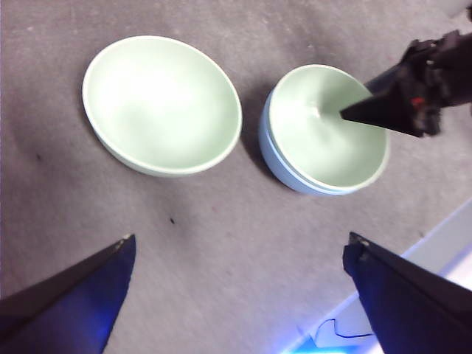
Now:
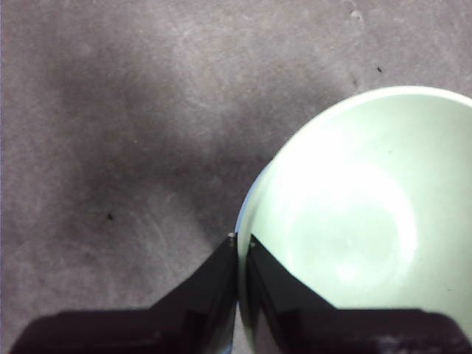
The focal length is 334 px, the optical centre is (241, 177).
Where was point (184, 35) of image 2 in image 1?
[225, 36]
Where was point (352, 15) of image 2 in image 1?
[309, 46]
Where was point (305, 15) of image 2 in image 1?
[285, 41]
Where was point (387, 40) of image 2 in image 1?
[326, 61]
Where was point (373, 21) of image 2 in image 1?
[319, 51]
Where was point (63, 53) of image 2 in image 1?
[165, 30]
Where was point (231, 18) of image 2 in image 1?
[248, 34]
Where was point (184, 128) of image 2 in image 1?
hidden
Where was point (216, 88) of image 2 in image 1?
[241, 64]
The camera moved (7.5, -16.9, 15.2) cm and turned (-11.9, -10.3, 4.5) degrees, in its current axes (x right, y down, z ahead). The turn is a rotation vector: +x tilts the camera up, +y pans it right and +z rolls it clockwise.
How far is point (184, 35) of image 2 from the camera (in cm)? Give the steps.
In image 1: (225, 36)
Lens distortion: small
Without the rotation = (225, 36) rotated by (11.9, 10.3, -4.5) degrees = (272, -57)
Shift in y = -57 − 35 = -92 px
Pixels from centre = -57 − 177 = -234 px
Depth = (focal length × move down − pixels from centre × move ahead) ÷ shift = (334 × (-16.9) − (-234) × 15.2) ÷ (-92) = (-5644.6 − (-3556.8)) ÷ (-92) = -2087.8 ÷ (-92) = 22.7 cm
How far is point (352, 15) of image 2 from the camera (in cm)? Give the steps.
In image 1: (309, 46)
Lens distortion: small
Without the rotation = (309, 46) rotated by (11.9, 10.3, -4.5) degrees = (372, -62)
Shift in y = -62 − 15 = -77 px
Pixels from centre = -62 − 177 = -239 px
Depth = (focal length × move down − pixels from centre × move ahead) ÷ shift = (334 × (-16.9) − (-239) × 15.2) ÷ (-77) = (-5644.6 − (-3632.8)) ÷ (-77) = -2011.8 ÷ (-77) = 26.1 cm
